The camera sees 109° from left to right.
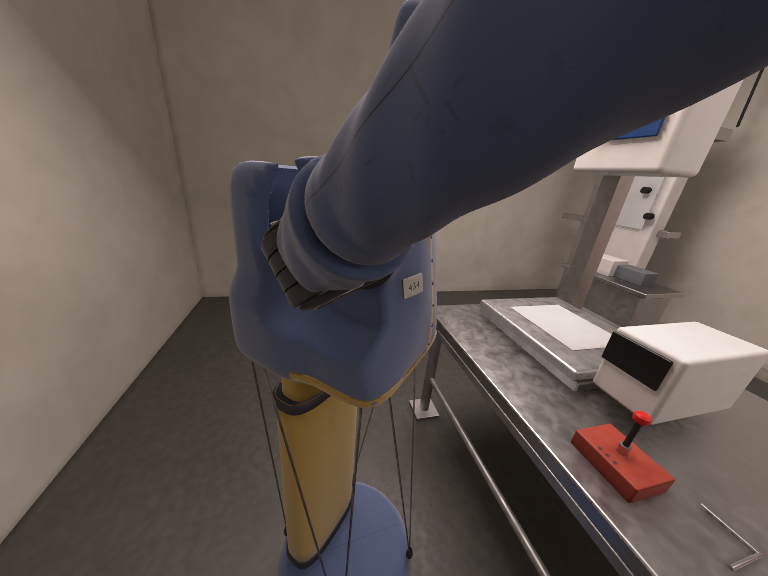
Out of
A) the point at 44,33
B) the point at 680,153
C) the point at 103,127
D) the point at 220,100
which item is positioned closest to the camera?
the point at 680,153

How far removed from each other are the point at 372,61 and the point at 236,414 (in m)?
3.579

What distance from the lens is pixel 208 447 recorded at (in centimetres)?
166.3

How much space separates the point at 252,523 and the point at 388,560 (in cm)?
70.2

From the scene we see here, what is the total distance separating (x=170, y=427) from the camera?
5.786ft

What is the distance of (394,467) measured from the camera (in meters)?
1.647

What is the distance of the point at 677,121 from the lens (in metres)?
1.078

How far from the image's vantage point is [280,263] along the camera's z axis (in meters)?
0.359

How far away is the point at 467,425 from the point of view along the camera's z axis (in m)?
1.977

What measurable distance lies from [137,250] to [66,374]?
3.383ft

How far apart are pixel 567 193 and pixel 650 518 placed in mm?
4537

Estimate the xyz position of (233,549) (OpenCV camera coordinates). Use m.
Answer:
(-0.681, 1.183, 1.237)

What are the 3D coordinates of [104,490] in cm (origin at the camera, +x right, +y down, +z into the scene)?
(-143.8, 104.2, 140.7)

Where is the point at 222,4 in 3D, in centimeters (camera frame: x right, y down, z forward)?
(-147.1, -258.3, 249.1)

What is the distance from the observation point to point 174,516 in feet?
4.367

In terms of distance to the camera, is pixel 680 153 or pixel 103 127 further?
pixel 103 127

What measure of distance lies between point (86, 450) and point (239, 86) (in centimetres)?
319.5

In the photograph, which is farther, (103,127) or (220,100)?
(220,100)

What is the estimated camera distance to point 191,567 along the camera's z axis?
1.171 meters

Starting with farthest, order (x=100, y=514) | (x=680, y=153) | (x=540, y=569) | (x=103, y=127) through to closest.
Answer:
1. (x=103, y=127)
2. (x=100, y=514)
3. (x=680, y=153)
4. (x=540, y=569)

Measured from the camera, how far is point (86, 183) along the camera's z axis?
66.35 inches

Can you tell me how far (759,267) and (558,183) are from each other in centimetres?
223.5

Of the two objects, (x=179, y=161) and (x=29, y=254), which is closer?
(x=29, y=254)
